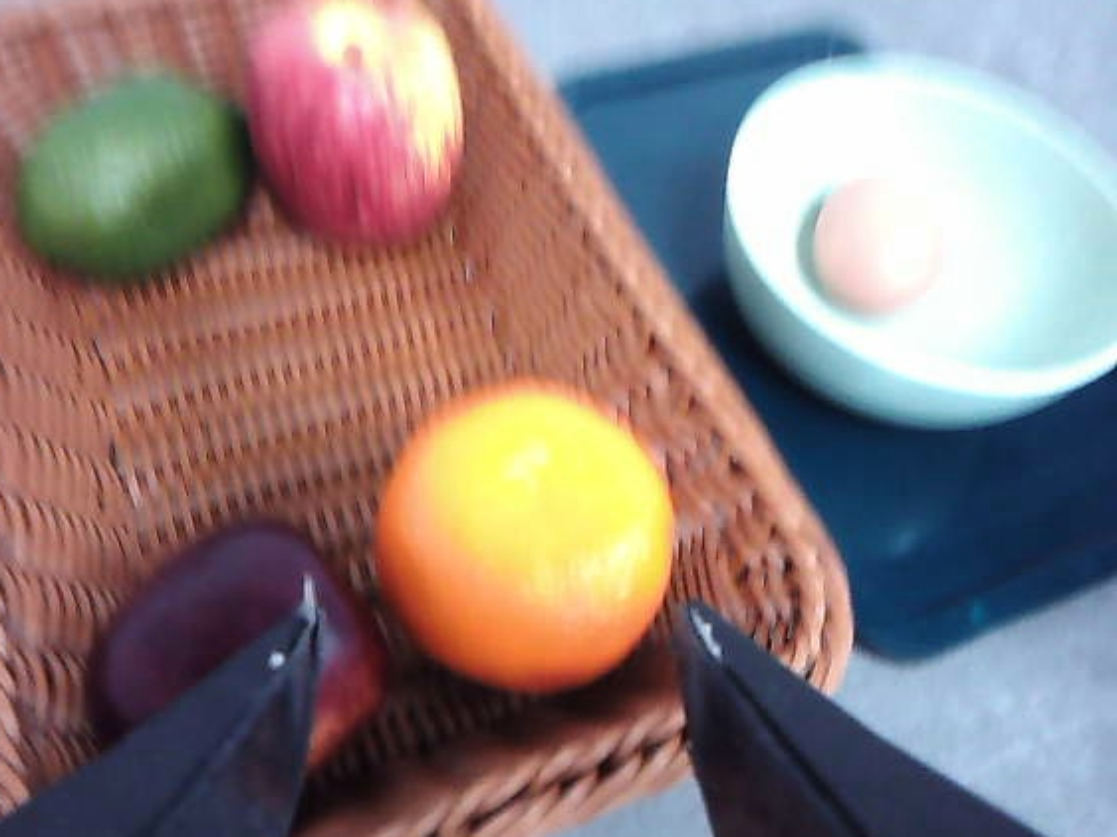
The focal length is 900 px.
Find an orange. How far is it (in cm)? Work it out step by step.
Pixel: (524, 524)
Opposite edges: (402, 456), (648, 623)
Span in pixels = √((648 - 402)² + (623 - 456)²) = 297 px
Physical span ≈ 7.4 cm
Distance = focal length · physical span / span in pixels = 900 · 7.4 / 297 = 22.4 cm
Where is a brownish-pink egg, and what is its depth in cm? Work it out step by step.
Pixel: (875, 237)
Opposite edges: (814, 245), (939, 245)
Span in pixels = 939 - 814 = 125 px
Physical span ≈ 4.5 cm
Distance = focal length · physical span / span in pixels = 900 · 4.5 / 125 = 32.4 cm
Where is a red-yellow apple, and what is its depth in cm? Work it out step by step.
Pixel: (356, 119)
Opposite edges: (250, 118), (461, 118)
Span in pixels = 461 - 250 = 211 px
Physical span ≈ 6.7 cm
Distance = focal length · physical span / span in pixels = 900 · 6.7 / 211 = 28.6 cm
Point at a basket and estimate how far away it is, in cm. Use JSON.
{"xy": [106, 425], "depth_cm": 27.8}
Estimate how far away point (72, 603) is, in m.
0.223
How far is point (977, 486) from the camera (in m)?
0.309
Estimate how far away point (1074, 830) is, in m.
0.254
